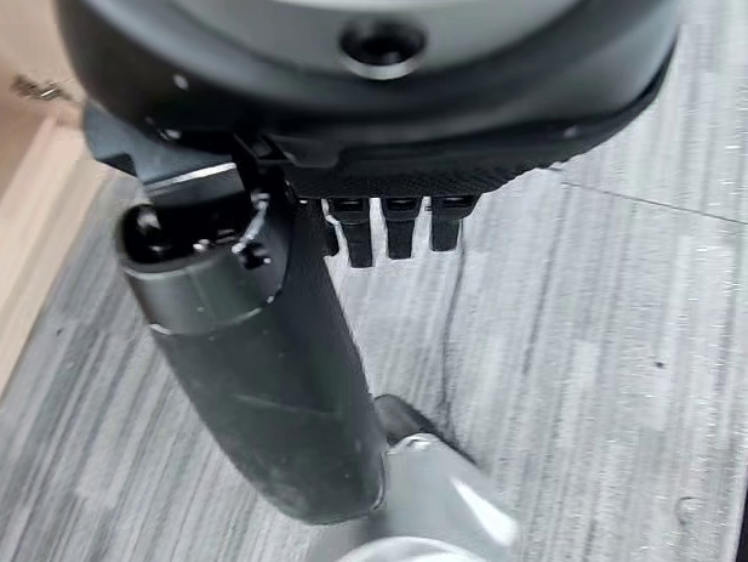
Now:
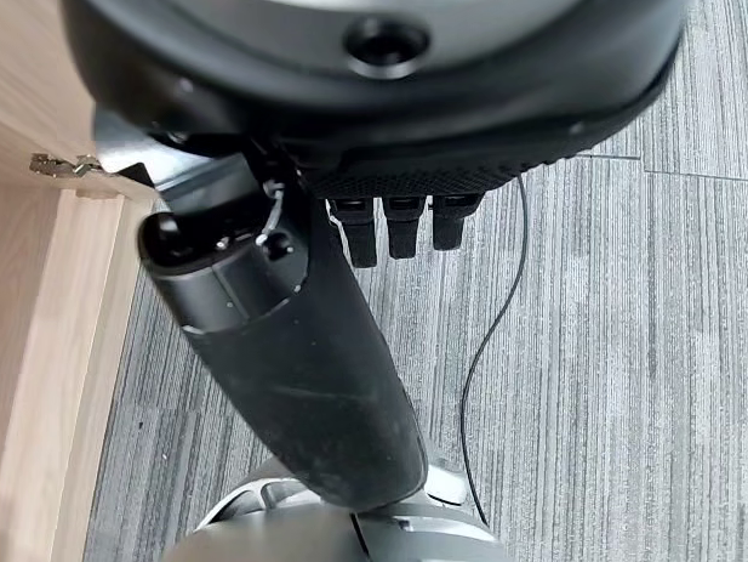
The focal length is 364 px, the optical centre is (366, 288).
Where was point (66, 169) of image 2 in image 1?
[36, 93]
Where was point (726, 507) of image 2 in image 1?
[583, 525]
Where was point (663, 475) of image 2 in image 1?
[521, 474]
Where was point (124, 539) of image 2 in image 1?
[18, 430]
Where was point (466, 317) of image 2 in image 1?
[365, 288]
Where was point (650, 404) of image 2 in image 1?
[521, 402]
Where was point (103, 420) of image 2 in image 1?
[28, 321]
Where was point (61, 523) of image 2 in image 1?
out of view
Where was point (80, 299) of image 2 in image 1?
[31, 208]
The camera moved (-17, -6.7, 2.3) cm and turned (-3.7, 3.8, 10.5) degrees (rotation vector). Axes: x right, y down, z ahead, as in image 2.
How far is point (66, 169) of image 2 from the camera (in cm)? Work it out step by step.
Same point in image 1: (36, 93)
Lens distortion: small
Corrected for the turn = (36, 93) rotated by (3.7, -3.8, -10.5) degrees = (-60, 120)
Shift in x = -60 - 66 = -126 px
Pixels from centre = -60 - 366 = -426 px
Depth = (focal length * move right - pixels from centre * move ahead) / shift = (364 * (-17) - (-426) * 2.3) / (-126) = (-6188 - (-979.8)) / (-126) = -5208.2 / (-126) = 41.3 cm
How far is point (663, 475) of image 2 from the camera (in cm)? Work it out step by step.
Same point in image 1: (521, 474)
Lens distortion: small
Corrected for the turn = (521, 474) rotated by (3.7, -3.8, -10.5) degrees = (517, 414)
Shift in x = 517 - 663 = -146 px
Pixels from centre = 517 - 366 = 151 px
Depth = (focal length * move right - pixels from centre * move ahead) / shift = (364 * (-17) - 151 * 2.3) / (-146) = (-6188 - 347.3) / (-146) = -6535.3 / (-146) = 44.8 cm
